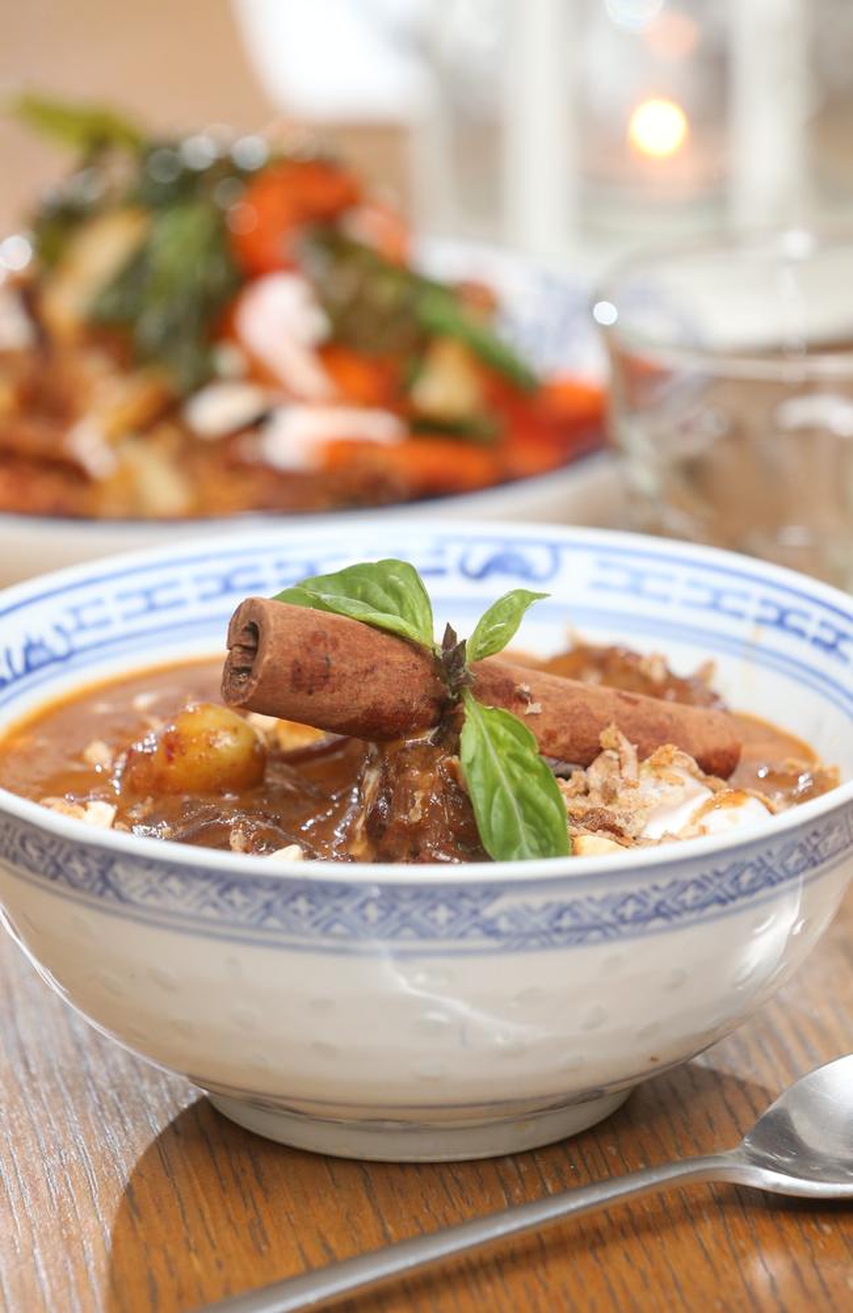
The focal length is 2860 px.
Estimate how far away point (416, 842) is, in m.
0.450
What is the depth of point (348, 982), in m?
0.416
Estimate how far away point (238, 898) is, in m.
0.411
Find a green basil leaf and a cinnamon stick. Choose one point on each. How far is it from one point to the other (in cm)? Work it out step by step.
Green basil leaf: at (511, 787), depth ≈ 43.6 cm
Cinnamon stick: at (415, 688), depth ≈ 46.6 cm
Gap across the image ≈ 2.1 cm
Depth gap = 46.6 − 43.6 = 3.0 cm
Distance = √(gap across the image² + depth gap²) = √(2.1² + 3.0²) = 3.7 cm
